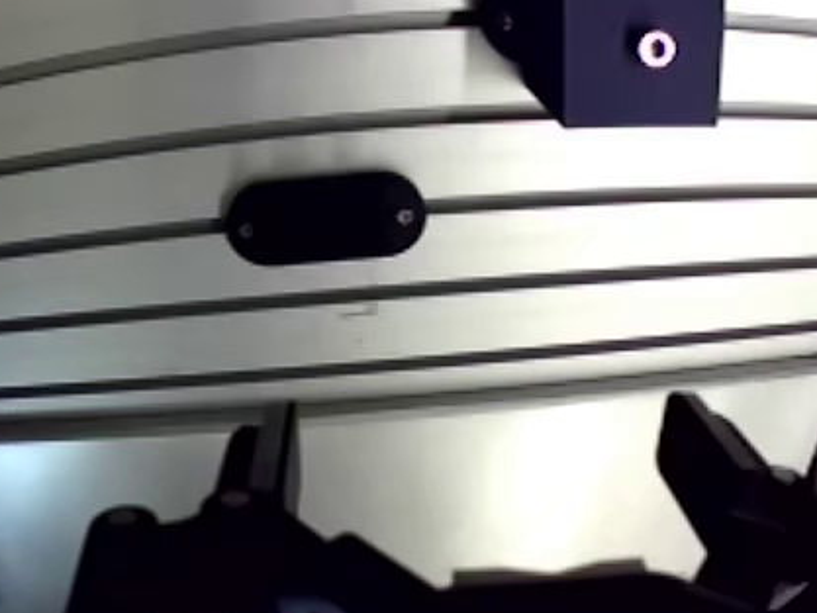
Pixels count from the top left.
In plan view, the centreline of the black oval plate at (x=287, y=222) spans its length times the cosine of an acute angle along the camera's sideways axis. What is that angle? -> ~3°.
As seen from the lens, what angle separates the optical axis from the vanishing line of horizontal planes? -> ~60°.
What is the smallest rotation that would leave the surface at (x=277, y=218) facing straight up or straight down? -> ~15°.
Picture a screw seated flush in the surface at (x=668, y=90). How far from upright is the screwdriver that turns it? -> ~2°.
